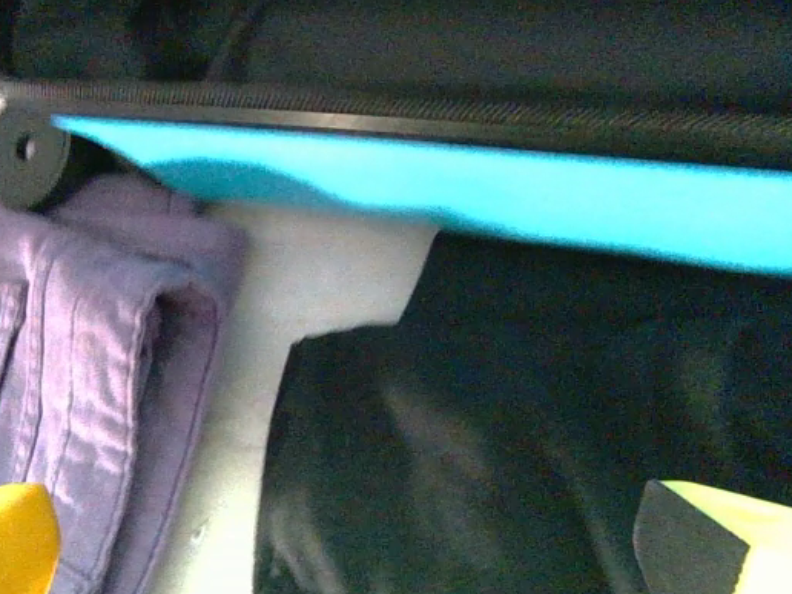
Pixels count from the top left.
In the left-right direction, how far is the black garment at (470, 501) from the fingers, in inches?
Best guess: 1.5 inches right.
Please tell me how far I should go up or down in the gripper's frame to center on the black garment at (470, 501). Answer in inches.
You'd move 2.6 inches down.
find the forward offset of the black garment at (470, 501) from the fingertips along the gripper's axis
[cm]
Approximately 6.6 centimeters.
